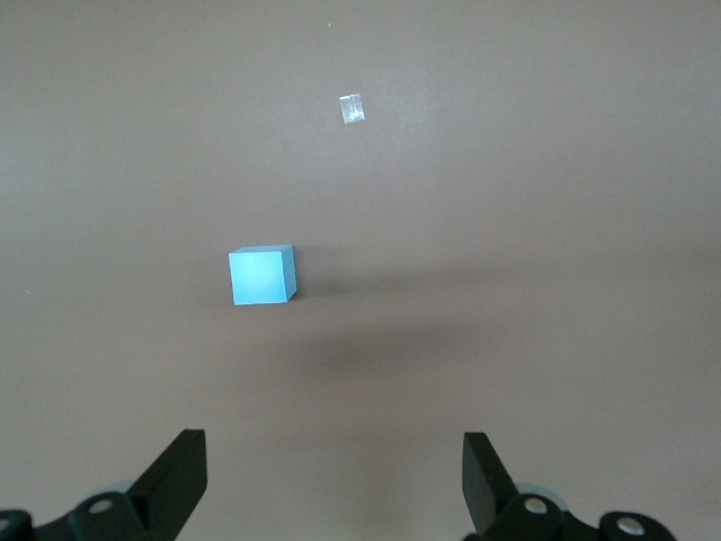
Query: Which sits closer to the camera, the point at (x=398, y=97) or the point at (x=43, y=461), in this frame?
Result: The point at (x=398, y=97)
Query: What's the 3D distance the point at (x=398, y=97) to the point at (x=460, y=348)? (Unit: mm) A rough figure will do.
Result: 314 mm
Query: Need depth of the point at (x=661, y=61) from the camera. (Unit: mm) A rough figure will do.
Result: 481 mm
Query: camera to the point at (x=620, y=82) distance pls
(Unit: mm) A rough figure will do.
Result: 487 mm
